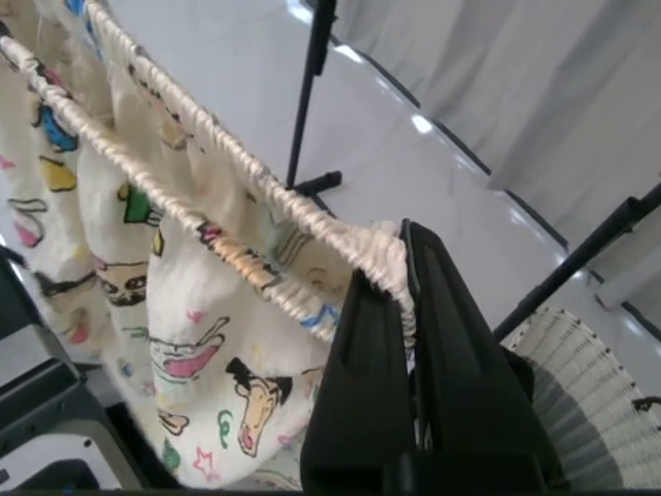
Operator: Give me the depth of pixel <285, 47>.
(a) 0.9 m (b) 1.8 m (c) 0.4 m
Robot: (b)
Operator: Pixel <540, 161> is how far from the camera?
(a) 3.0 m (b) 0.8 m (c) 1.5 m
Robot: (c)
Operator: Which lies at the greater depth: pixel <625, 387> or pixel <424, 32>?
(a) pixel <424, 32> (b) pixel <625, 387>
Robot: (a)
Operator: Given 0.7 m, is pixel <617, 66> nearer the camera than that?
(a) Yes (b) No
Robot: (b)
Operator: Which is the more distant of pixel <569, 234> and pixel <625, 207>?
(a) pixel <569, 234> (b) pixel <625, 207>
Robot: (a)
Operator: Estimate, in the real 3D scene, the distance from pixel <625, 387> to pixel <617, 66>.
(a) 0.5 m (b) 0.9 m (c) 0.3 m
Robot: (b)
